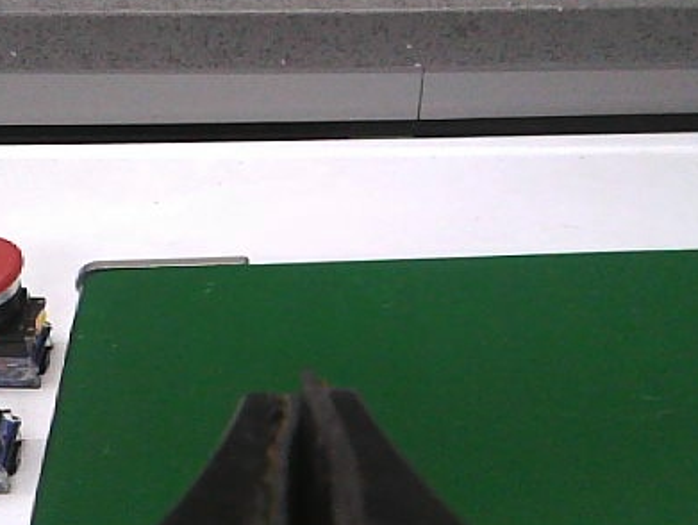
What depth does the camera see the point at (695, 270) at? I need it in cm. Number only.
40.3

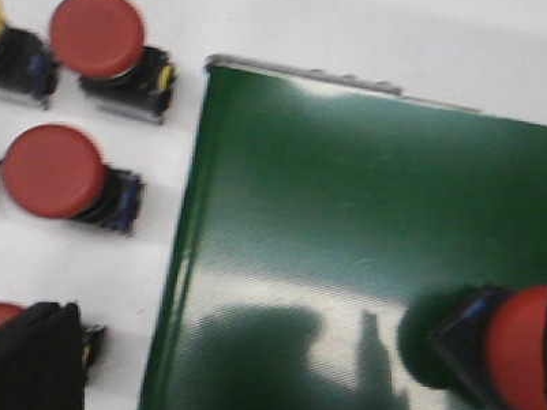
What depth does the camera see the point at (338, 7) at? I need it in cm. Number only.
34.4

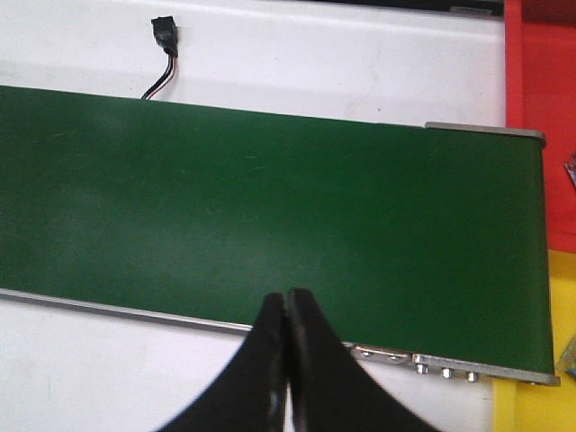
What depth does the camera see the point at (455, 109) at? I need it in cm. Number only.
38.8

